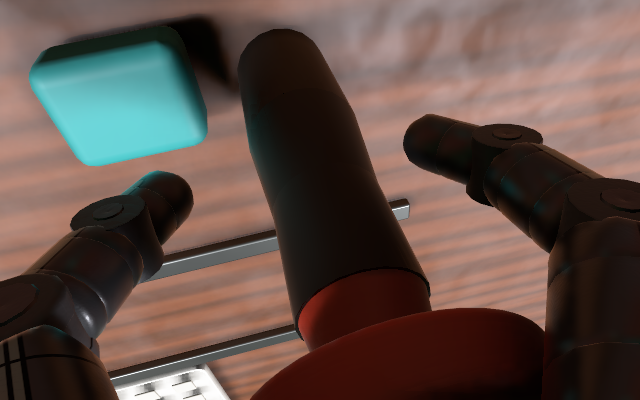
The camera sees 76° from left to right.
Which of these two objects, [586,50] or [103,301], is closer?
[103,301]

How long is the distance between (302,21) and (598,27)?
16.8 cm

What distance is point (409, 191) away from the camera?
28.3 centimetres

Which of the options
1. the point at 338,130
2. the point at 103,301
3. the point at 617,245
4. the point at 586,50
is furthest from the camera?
the point at 586,50

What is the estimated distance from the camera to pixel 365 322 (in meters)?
0.087

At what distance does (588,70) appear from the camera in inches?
9.72

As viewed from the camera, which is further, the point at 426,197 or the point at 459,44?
the point at 426,197

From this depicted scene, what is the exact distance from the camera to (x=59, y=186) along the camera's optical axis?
0.723 feet

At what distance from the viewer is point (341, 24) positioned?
0.642 ft

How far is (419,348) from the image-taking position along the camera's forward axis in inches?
2.42

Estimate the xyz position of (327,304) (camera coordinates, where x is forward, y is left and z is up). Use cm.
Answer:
(9.2, -0.2, -2.3)

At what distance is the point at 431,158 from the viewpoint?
11.1 cm

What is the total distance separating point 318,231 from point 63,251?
0.191 ft

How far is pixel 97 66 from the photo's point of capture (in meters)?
0.157

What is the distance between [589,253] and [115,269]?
9.3 cm

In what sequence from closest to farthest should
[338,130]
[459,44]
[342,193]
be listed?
[342,193], [338,130], [459,44]

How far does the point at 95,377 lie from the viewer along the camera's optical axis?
2.63 inches

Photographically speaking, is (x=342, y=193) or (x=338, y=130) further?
(x=338, y=130)

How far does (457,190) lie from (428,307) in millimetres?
213

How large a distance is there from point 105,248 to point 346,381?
65 millimetres

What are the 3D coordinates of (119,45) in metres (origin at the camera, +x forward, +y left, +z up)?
(0.161, 0.079, 0.061)

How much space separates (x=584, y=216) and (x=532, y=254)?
34.2 centimetres

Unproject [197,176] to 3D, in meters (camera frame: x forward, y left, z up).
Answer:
(0.236, 0.070, 0.014)
